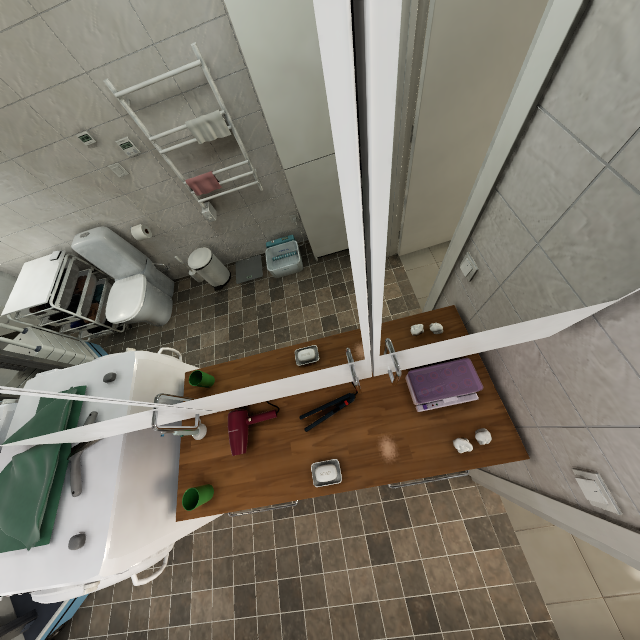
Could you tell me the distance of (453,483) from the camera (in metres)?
1.54

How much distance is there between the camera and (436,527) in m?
1.47

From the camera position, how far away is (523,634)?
1.24 meters

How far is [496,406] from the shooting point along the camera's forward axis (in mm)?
912

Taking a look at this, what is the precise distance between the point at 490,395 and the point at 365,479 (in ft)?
1.88

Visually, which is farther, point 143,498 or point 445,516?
point 445,516

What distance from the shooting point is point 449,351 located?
1.758ft

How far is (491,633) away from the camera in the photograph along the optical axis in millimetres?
1262

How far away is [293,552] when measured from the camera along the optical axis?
1563 mm

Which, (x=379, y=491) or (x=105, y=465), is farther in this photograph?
(x=379, y=491)

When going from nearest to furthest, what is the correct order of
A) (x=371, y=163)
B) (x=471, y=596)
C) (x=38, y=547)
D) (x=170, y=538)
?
(x=371, y=163)
(x=38, y=547)
(x=170, y=538)
(x=471, y=596)

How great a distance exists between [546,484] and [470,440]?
242 millimetres

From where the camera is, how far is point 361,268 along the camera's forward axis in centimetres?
20.1

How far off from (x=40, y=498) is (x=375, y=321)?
1312 millimetres

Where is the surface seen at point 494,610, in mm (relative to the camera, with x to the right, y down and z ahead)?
(931, 1550, 1292)

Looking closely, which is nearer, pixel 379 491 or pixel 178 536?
pixel 178 536

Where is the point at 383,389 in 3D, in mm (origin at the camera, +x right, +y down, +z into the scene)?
(267, 292, 1018)

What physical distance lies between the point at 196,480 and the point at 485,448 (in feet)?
3.77

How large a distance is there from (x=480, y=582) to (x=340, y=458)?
1.28m

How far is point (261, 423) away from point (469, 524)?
1.43 metres

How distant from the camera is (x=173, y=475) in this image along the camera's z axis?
3.565ft

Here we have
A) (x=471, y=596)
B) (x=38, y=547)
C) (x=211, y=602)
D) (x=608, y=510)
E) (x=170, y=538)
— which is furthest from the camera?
(x=211, y=602)

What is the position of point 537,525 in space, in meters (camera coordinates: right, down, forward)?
(1.246, 1.177, 1.386)
